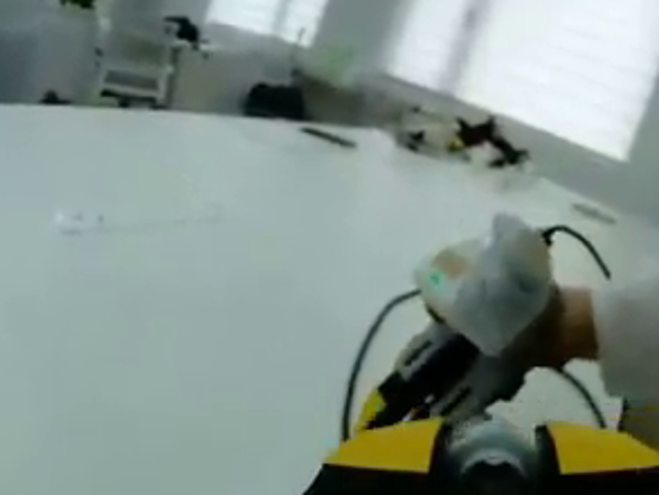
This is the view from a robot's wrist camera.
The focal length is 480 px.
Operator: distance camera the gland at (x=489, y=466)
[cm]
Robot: 9.1
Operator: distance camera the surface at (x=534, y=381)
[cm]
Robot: 47.5
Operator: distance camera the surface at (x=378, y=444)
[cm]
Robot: 9.8
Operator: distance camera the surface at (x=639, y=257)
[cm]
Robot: 109.5
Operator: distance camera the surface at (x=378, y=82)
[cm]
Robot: 289.3
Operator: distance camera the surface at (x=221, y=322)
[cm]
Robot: 46.1
